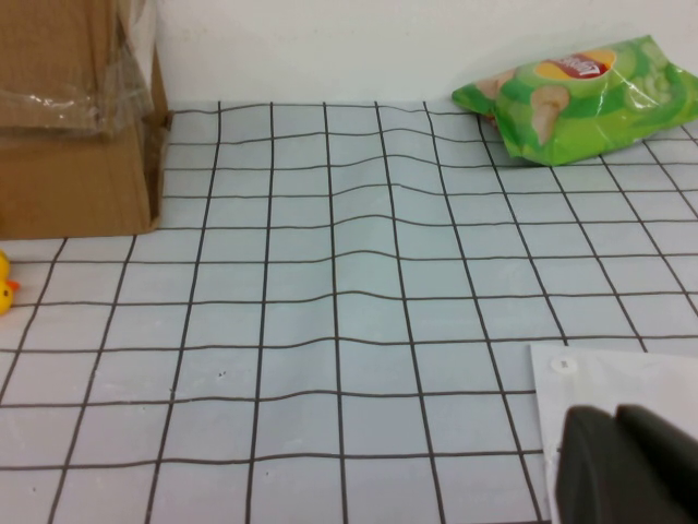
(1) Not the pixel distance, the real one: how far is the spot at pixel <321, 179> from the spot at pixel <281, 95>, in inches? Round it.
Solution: Approximately 5 inches.
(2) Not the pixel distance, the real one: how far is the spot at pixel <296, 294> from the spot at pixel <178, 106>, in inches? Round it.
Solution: Approximately 11 inches.
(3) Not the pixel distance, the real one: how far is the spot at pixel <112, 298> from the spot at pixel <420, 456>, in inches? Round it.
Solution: Approximately 9 inches.
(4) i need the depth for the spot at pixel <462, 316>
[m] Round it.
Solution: Approximately 0.46 meters.
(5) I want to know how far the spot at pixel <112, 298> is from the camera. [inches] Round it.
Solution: Approximately 18 inches.
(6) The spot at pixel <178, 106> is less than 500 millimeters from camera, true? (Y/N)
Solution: N.
